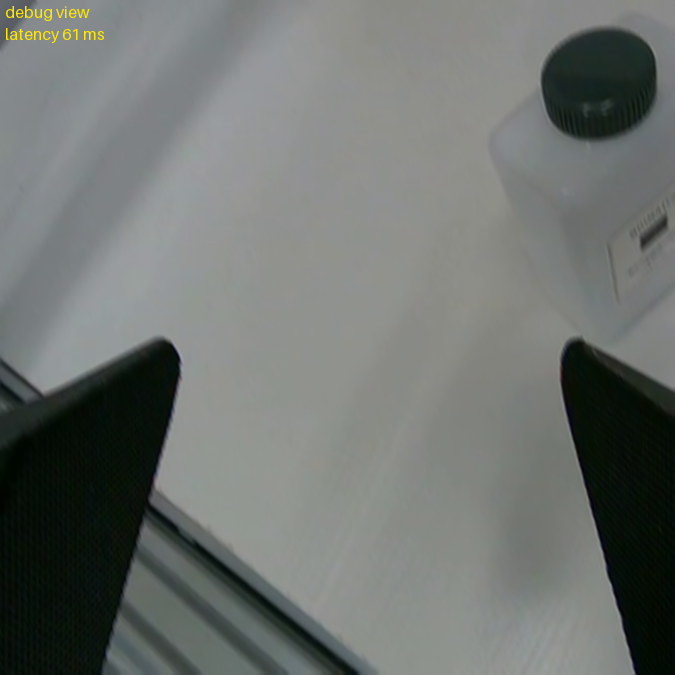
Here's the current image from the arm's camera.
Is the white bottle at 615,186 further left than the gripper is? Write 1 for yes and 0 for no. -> 0
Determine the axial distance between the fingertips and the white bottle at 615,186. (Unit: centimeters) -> Along the tool axis, the white bottle at 615,186 sits beyond the tool tip by 8.1 centimeters.
